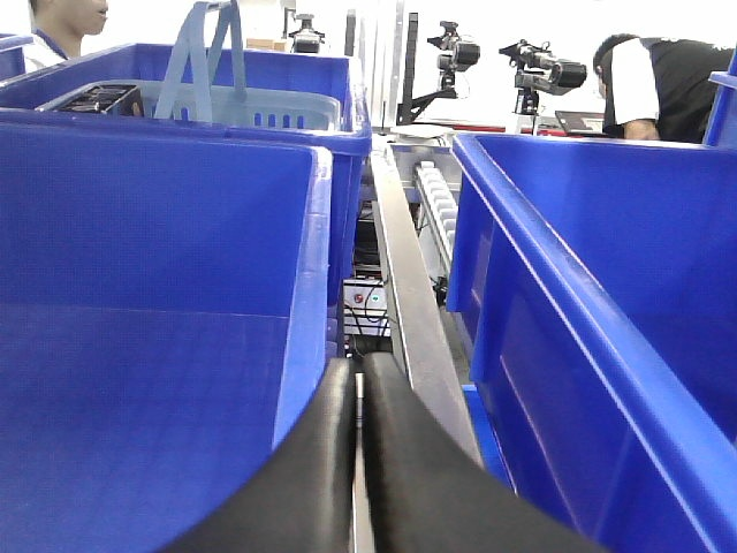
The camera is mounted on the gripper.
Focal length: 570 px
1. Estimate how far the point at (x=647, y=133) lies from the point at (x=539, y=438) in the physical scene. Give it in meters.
Best guess: 1.679 meters.
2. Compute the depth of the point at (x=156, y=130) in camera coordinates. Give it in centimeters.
The depth is 42.8 centimeters.
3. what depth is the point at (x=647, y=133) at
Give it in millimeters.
The point at (x=647, y=133) sits about 1726 millimeters away.
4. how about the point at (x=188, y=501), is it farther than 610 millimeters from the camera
No
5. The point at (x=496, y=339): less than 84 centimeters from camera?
Yes
